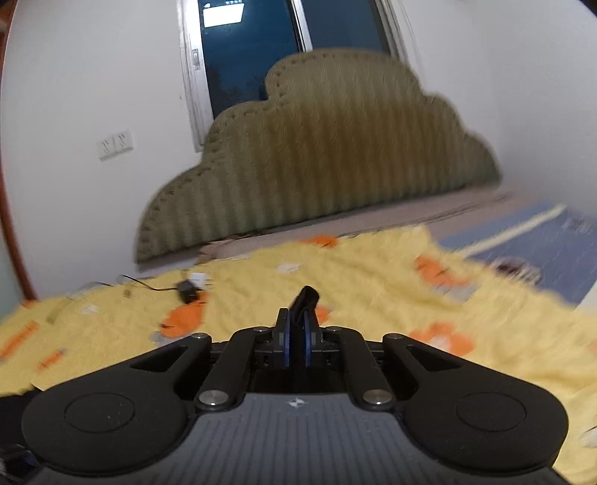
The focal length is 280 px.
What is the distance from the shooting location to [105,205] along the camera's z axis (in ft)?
3.353

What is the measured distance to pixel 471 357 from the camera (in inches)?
11.72

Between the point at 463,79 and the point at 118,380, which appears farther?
the point at 463,79

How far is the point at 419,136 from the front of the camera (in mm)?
1258

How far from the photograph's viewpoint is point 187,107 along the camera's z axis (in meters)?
1.017

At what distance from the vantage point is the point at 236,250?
102.9cm

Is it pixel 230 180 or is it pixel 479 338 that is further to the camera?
pixel 230 180

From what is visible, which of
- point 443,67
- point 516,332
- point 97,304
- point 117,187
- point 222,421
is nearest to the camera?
point 222,421

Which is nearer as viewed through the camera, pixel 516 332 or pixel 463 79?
pixel 516 332

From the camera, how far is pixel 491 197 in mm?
1164

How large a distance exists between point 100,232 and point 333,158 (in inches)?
44.22

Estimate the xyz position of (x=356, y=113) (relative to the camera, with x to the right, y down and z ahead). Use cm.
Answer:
(26.4, -62.5, 115.0)

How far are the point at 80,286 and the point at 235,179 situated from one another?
3.130ft

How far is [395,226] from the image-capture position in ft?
3.223

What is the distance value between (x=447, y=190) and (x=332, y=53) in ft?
3.144

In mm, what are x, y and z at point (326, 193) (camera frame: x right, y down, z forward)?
(123, -255, 1219)

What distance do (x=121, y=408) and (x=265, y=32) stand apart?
1477mm

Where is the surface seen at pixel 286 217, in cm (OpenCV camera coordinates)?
(-5.5, -14.4, 120.5)

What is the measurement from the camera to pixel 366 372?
66mm

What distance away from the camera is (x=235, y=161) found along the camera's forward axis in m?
1.087

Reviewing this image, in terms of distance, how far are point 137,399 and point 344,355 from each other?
0.191 ft

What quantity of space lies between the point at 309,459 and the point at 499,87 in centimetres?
209.0

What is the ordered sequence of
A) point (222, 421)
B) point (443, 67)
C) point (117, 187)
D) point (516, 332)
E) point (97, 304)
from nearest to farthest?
point (222, 421) → point (516, 332) → point (97, 304) → point (117, 187) → point (443, 67)
